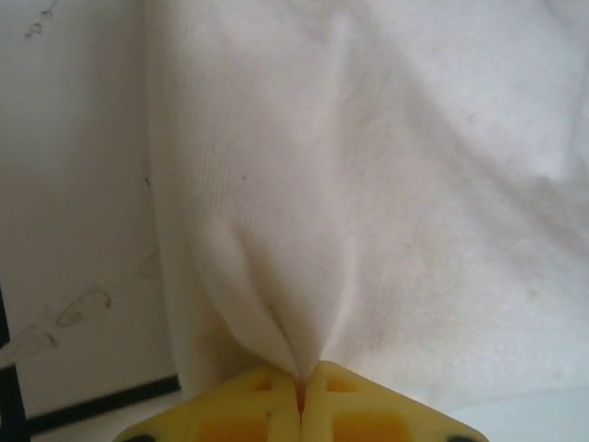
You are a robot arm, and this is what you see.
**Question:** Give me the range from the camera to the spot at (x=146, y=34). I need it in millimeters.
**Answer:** 93 mm

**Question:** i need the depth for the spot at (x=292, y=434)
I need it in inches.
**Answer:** 2.6 in

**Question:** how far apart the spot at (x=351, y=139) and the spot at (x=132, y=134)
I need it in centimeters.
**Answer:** 5.6 cm

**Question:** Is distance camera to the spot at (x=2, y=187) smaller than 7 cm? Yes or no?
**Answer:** No

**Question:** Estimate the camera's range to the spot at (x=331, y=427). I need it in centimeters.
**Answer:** 6.9 cm

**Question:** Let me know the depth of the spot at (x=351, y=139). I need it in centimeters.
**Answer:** 12.2 cm

